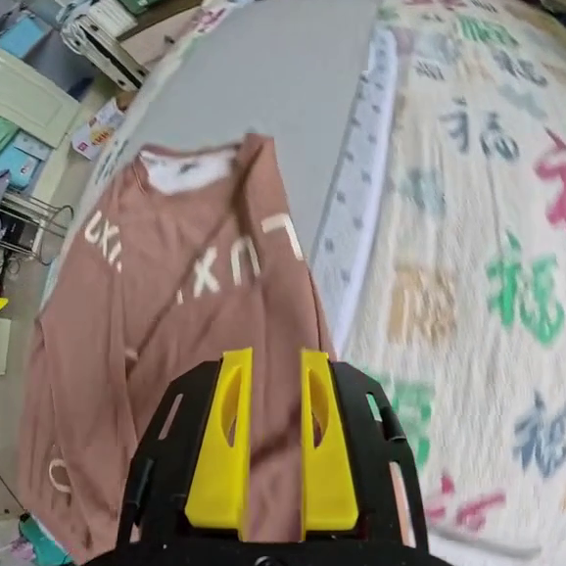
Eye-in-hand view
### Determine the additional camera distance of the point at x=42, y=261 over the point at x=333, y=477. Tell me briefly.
Just about 1.758 meters.

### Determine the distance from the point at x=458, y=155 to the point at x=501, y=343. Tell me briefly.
0.261 meters or so.

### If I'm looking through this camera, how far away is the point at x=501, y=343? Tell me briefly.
It's about 0.238 meters away.

